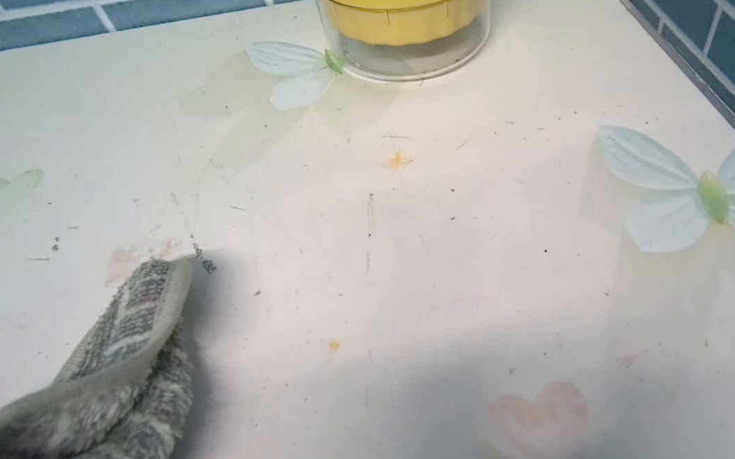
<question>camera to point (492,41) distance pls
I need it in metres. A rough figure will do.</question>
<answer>0.31 metres.</answer>
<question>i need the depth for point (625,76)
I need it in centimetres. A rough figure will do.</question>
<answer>26 centimetres.</answer>
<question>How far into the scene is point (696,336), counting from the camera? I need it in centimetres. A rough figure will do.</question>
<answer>16 centimetres.</answer>
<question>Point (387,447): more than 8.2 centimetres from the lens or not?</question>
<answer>Yes.</answer>
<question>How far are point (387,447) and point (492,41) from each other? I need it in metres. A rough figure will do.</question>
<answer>0.25 metres.</answer>
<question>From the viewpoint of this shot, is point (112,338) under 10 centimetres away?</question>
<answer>No.</answer>
